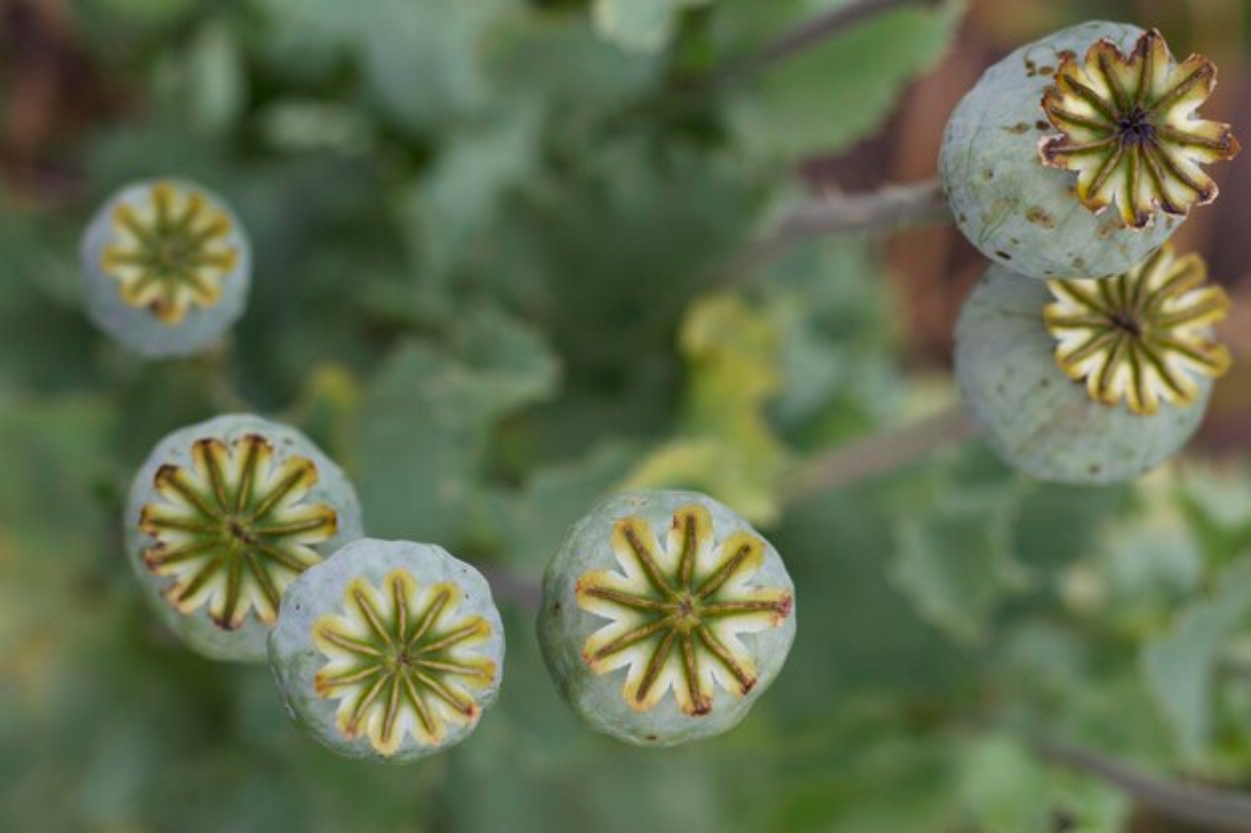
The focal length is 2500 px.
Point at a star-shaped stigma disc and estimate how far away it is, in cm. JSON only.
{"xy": [680, 612], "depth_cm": 35.2}
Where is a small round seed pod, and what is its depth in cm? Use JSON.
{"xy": [1080, 150], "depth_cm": 35.2}
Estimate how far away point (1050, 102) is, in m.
0.353
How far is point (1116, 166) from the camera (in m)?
0.353
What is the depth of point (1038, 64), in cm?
36.1
